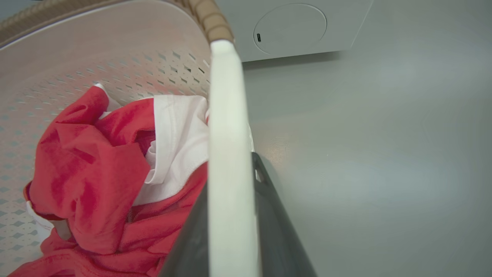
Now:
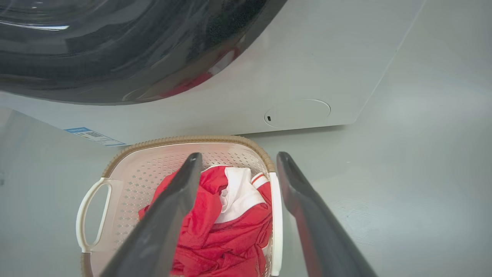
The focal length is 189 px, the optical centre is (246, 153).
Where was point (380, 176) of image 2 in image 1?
[384, 82]
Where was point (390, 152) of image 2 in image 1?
[399, 51]
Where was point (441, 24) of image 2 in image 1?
out of view
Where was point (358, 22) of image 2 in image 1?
out of view
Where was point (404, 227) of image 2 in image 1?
[412, 145]
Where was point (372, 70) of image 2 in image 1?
out of view
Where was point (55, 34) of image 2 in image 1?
out of view
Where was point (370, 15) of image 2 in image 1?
out of view
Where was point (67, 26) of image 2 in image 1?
out of view
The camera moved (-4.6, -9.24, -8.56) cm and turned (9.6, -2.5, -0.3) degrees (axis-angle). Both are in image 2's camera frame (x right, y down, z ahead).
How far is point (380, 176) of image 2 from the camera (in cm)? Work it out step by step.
Same point in image 1: (384, 82)
Lens distortion: small
With the camera's turn undone = (384, 82) rotated by (-9.6, 2.5, 0.3) degrees = (390, 115)
Shift in y = 115 - 176 = -61 px
Pixels from centre = 115 - 153 = -38 px
Depth = (focal length * move down - pixels from centre * move ahead) / shift = (189 * (-9.24) - (-38) * (-8.56)) / (-61) = (-1746.36 - 325.28) / (-61) = -2071.64 / (-61) = 34.0 cm
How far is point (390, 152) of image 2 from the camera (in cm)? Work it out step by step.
Same point in image 1: (399, 51)
Lens distortion: too large to triangulate
Depth: about 34.4 cm
